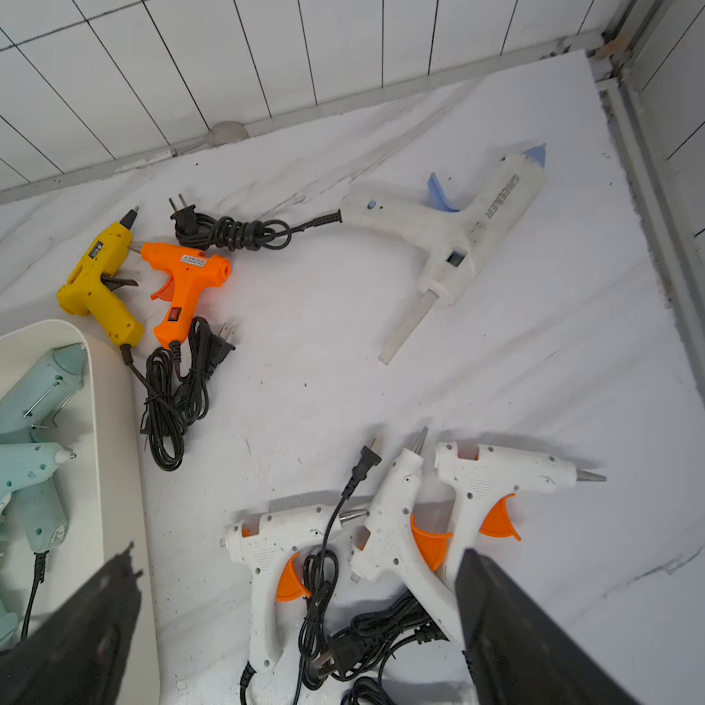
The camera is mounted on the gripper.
The straight-line distance between the gripper tips and the larger white glue gun at column 501, row 473 is 28.1 centimeters.
The distance separating the yellow gun at column 86, row 295 from the fingertips is 42.6 centimeters.
